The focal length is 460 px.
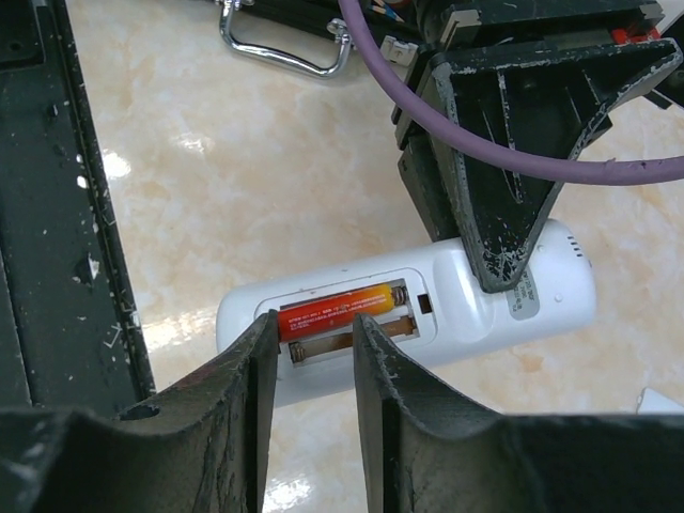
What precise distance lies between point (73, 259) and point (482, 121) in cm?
27.8

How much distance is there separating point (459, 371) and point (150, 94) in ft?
1.04

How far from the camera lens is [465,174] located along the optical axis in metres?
0.16

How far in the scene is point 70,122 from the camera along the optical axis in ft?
1.08

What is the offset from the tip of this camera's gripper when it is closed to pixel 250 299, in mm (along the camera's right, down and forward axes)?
(-23, -6, 12)

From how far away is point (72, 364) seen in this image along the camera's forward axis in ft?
0.97

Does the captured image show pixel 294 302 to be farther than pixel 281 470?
No

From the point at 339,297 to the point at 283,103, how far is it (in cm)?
25.8

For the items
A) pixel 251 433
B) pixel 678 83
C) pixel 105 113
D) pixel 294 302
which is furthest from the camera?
pixel 105 113

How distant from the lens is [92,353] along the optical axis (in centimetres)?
30.0

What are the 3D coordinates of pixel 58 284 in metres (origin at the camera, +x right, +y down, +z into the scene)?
(-0.192, 0.019, 0.304)

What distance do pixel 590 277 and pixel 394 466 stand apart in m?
0.14

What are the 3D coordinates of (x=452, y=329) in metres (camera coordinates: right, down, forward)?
(0.039, 0.026, 0.162)

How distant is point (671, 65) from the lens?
0.586ft

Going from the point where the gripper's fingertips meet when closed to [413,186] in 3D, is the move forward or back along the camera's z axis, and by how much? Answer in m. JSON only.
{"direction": "forward", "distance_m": 0.062}

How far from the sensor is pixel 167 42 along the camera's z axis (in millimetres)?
361

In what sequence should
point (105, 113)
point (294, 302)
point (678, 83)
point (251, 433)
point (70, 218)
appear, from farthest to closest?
1. point (105, 113)
2. point (70, 218)
3. point (678, 83)
4. point (294, 302)
5. point (251, 433)

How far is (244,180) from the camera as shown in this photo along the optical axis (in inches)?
13.84

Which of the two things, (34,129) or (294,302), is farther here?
(34,129)

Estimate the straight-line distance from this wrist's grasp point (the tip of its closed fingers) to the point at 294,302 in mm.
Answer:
14

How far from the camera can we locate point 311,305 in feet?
0.52

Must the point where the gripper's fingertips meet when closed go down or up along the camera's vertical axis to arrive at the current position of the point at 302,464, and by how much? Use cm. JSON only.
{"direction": "down", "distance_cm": 12.3}

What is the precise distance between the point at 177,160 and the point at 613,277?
377mm

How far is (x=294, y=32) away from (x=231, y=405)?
374 mm

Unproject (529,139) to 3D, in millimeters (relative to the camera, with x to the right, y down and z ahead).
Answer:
(70, -44, 175)

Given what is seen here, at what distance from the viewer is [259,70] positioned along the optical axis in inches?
14.73

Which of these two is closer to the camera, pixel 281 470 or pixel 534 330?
pixel 534 330
